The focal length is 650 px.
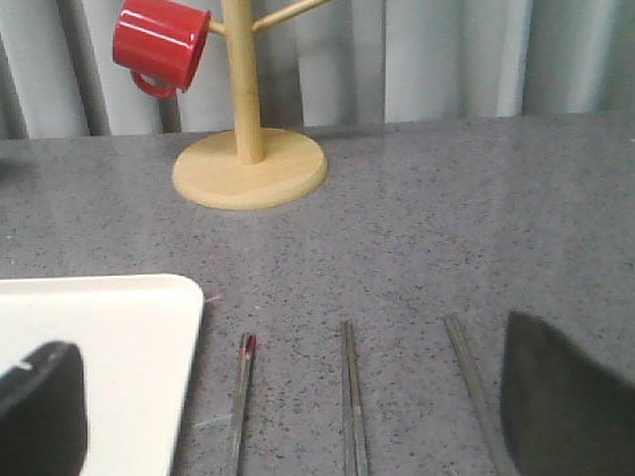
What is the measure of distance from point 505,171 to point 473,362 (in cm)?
25.1

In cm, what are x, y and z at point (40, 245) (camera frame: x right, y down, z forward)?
(-22.7, 0.7, 52.7)

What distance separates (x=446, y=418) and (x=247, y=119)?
0.330 metres

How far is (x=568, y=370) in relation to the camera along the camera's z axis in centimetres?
9.8

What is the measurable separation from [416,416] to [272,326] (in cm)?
11.5

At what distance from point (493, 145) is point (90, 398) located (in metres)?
0.446

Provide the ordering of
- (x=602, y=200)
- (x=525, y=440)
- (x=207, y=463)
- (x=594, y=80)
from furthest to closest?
1. (x=594, y=80)
2. (x=602, y=200)
3. (x=207, y=463)
4. (x=525, y=440)

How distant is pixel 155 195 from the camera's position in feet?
1.941

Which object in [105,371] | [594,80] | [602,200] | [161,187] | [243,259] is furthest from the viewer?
[594,80]

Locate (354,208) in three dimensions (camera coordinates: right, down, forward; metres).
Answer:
(0.032, -0.025, 0.562)

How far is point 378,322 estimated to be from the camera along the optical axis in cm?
44.3

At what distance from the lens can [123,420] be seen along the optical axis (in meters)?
0.378

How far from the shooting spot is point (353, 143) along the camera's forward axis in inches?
26.23

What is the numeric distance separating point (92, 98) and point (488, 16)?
429 millimetres

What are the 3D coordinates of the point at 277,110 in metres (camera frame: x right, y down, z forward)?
(-0.044, -0.142, 0.719)

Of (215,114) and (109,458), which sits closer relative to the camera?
(109,458)

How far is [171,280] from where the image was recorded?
466 millimetres

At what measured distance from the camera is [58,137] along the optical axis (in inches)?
27.75

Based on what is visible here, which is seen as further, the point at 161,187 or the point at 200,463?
the point at 161,187

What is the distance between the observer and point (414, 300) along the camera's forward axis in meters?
0.460

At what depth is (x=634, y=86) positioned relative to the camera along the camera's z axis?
0.717m

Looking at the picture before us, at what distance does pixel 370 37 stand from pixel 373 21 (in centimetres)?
1.7

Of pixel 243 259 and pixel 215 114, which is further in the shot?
pixel 215 114
